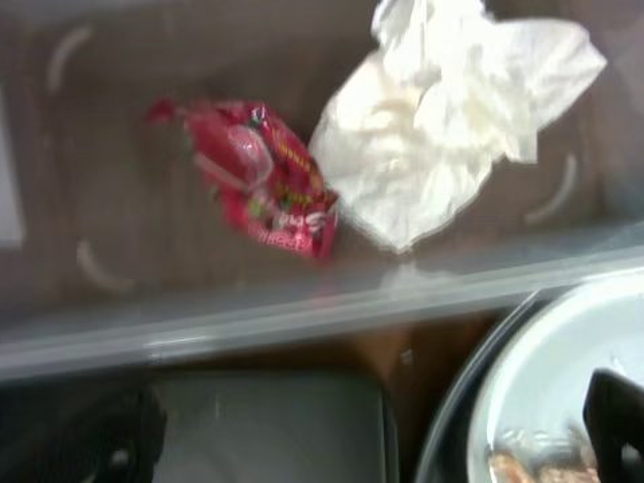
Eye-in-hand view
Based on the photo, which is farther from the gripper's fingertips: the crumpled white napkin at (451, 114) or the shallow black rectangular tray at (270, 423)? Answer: the shallow black rectangular tray
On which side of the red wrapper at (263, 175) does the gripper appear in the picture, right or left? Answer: right
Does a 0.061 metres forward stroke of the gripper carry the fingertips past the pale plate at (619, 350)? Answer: no
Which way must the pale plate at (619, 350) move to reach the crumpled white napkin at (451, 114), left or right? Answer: left
